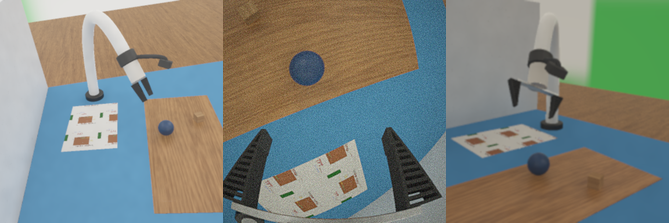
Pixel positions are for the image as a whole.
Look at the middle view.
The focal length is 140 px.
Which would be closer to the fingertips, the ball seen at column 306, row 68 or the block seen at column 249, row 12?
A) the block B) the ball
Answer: B
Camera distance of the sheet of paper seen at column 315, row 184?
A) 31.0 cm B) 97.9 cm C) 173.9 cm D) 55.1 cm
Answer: A
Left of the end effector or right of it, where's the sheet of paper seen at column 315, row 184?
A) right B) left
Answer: B
